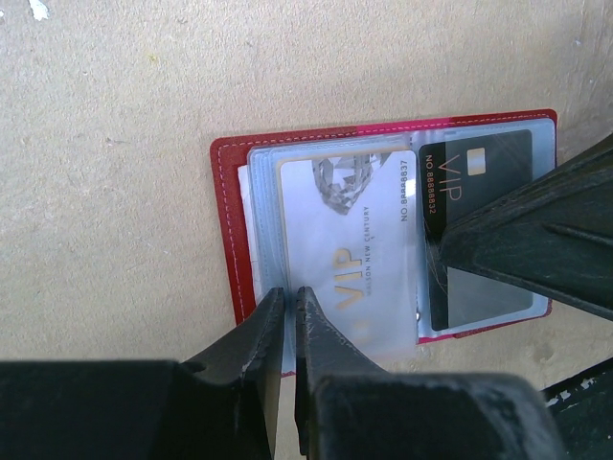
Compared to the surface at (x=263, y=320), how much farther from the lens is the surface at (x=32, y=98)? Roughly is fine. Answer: 2 cm
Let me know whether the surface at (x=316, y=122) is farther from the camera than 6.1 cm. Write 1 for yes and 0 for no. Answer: 1
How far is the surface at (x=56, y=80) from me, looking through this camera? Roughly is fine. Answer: 13 cm
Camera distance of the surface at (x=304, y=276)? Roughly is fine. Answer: 15 cm
